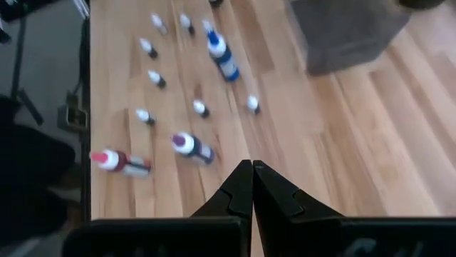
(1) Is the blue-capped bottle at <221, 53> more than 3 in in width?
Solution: no
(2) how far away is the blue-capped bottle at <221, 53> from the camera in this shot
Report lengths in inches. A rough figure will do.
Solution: 14 in
